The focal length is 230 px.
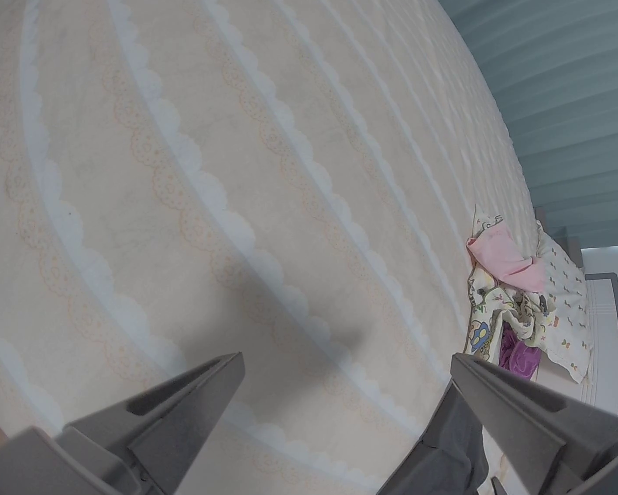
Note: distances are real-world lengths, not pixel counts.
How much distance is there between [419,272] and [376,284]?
67mm

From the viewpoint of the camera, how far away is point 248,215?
0.141 m

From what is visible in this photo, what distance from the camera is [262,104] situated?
0.152 metres

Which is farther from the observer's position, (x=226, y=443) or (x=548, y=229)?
(x=548, y=229)

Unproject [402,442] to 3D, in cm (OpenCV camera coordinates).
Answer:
(9.5, 21.9, 18.9)

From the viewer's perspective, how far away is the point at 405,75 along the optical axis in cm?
26.0

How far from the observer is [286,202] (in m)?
0.155

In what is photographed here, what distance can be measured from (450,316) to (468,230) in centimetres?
14.7

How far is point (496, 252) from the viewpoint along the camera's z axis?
0.274m

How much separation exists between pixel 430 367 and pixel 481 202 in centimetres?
32.1

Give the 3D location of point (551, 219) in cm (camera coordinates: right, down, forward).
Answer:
(160.4, -20.0, 98.0)

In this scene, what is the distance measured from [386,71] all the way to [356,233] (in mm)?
229

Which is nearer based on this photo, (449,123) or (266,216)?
(266,216)

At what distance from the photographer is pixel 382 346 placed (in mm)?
185

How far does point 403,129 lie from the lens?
0.777 ft

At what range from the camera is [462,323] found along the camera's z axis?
26.5cm

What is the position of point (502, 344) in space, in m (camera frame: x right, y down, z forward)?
(0.426, 0.221, 0.369)

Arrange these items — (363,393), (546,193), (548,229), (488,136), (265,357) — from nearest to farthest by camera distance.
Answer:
1. (265,357)
2. (363,393)
3. (488,136)
4. (546,193)
5. (548,229)

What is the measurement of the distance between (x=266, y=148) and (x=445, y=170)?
0.262 metres

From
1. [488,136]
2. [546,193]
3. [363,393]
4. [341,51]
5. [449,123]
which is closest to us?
[363,393]

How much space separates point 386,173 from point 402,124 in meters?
0.087

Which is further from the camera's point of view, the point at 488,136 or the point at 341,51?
the point at 488,136

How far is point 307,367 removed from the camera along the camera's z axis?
0.149 metres
